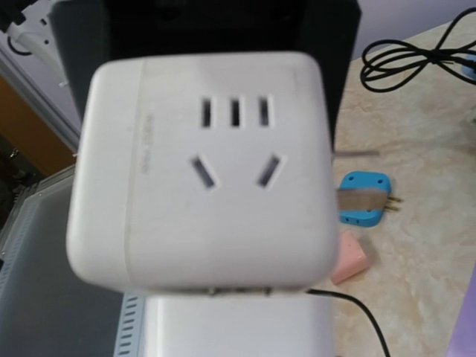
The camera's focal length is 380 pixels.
> Suppose a bug flipped the camera feed horizontally. Would the teal power strip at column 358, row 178 then show up to the left or right of the white plug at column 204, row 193?
Left
> A robot reported the white plug as the more distant object compared with the teal power strip. Was that report accurate?
No
> Looking from the camera, should the label 'the teal power strip is on the left of the white plug' be rejected?
Yes
> Sorting objects by depth in ascending order, with depth measured from the camera, which comes last, the white plug or the teal power strip?
The teal power strip
